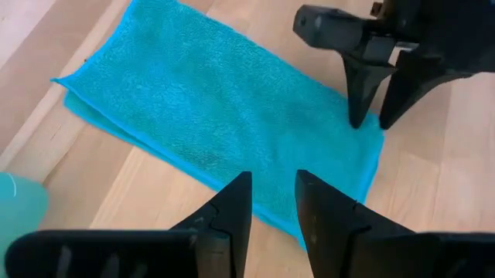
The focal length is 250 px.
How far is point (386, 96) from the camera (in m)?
0.256
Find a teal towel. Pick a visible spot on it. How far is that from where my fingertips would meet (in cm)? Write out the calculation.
Where the fingertips would meet: at (272, 185), depth ≈ 11.0 cm
Teal towel: at (179, 87), depth ≈ 24.3 cm
Ahead = object depth − fingertip depth = 24.3 − 11.0 = 13.3 cm
Right of the fingertips ≈ -7.8 cm
Down from the fingertips ≈ -7.1 cm
Straight-line distance = √(ahead² + right² + down²) = √(13.3² + (-7.8)² + (-7.1)²) = 17.0 cm
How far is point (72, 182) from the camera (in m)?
0.208
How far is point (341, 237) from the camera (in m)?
0.064
